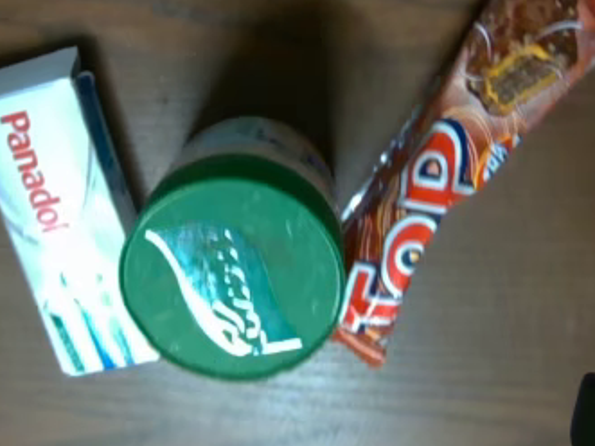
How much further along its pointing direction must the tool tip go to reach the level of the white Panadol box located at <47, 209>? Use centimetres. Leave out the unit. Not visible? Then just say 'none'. 13.4
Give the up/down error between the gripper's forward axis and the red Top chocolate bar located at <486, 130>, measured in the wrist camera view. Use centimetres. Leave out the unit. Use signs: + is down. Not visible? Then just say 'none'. -1.6
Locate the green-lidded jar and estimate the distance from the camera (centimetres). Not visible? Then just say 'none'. <232, 274>, 16.2 cm
